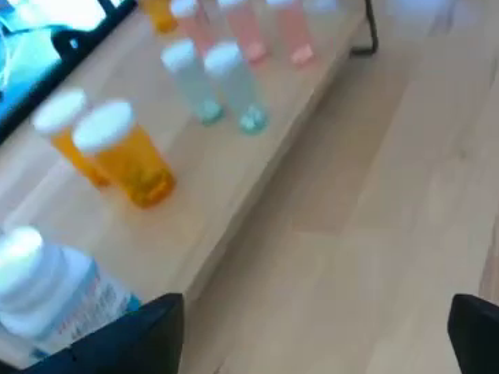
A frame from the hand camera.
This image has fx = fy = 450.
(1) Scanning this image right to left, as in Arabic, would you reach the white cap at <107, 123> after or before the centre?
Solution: after
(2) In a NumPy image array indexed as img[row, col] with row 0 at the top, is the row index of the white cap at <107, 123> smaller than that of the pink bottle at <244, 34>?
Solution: no
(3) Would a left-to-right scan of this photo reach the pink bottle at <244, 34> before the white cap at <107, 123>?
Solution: no
